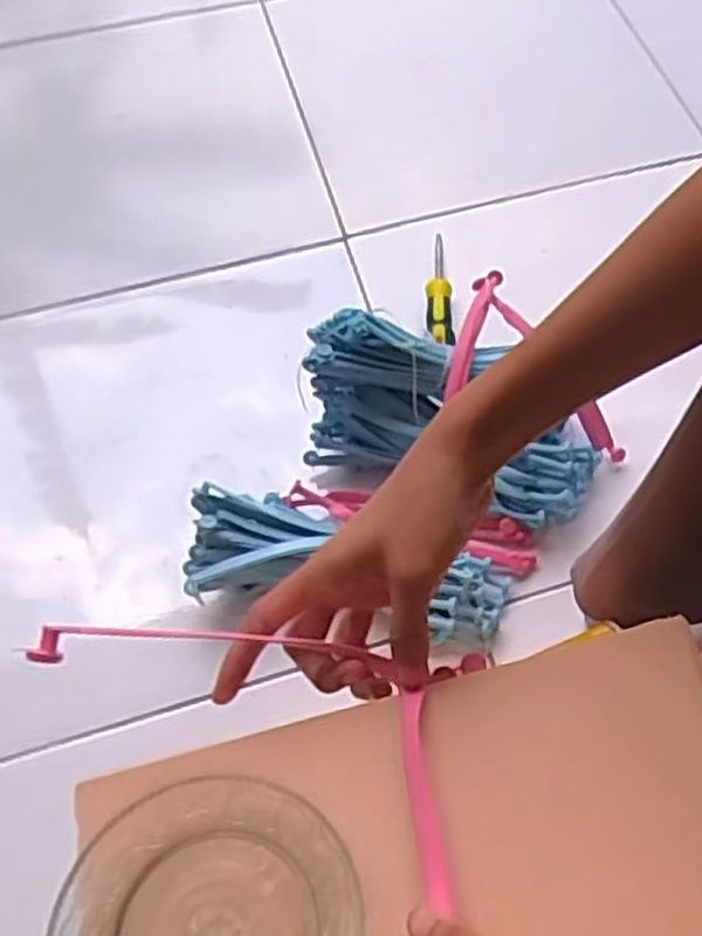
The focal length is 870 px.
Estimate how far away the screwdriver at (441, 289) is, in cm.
80.8
